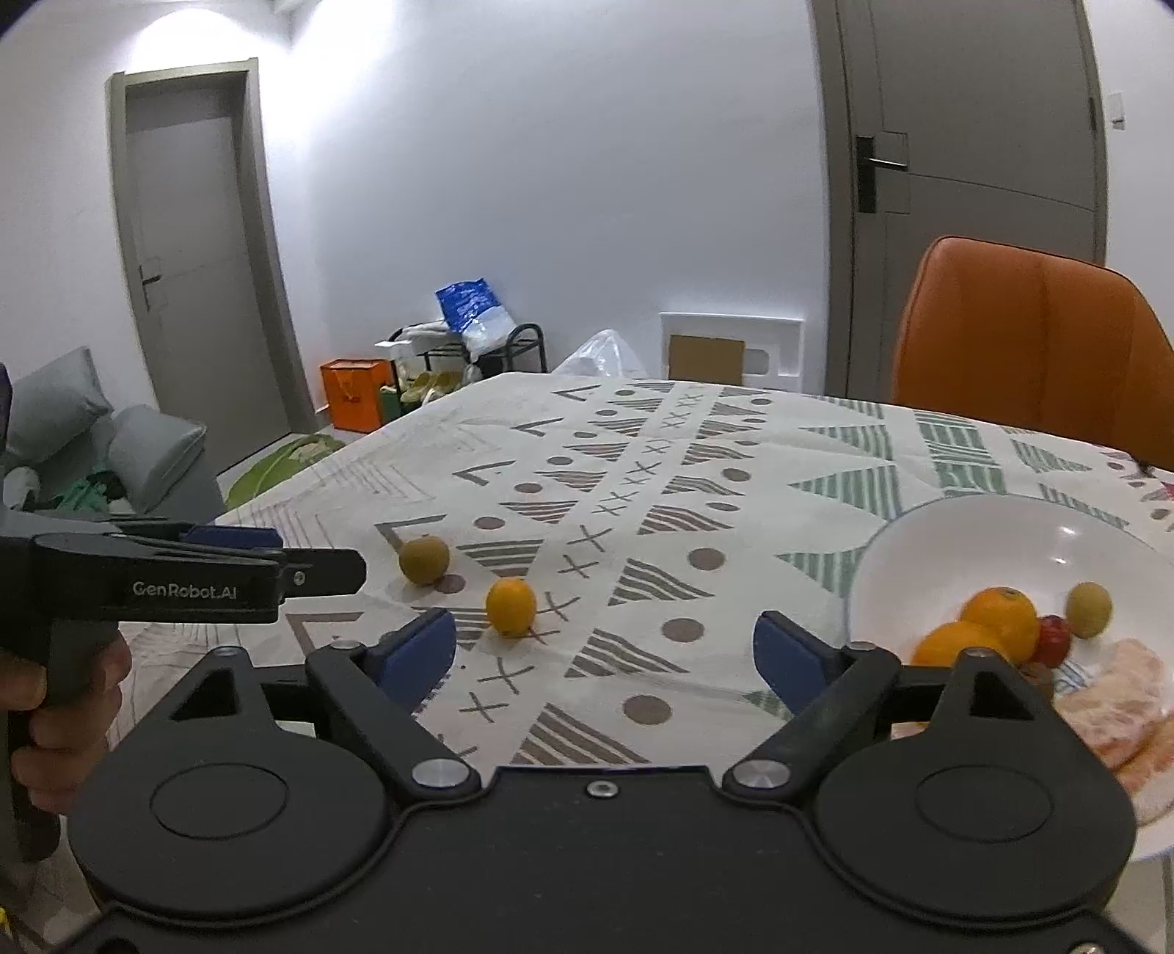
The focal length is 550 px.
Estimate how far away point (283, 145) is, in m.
1.96
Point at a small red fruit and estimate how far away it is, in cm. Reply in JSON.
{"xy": [1054, 643], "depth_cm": 16.2}
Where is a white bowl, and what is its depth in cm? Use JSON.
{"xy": [923, 564], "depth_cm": 21.7}
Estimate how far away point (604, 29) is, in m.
1.31
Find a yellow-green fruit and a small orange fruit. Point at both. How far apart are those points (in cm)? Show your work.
Yellow-green fruit: pixel (422, 558), depth: about 27.3 cm
Small orange fruit: pixel (1004, 610), depth: about 16.5 cm
Gap across the image: about 24.8 cm
Depth gap = 27.3 - 16.5 = 10.8 cm
Straight-line distance = sqrt(gap across the image^2 + depth gap^2) = sqrt(24.8^2 + 10.8^2) = 27.0 cm
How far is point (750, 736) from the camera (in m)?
0.18
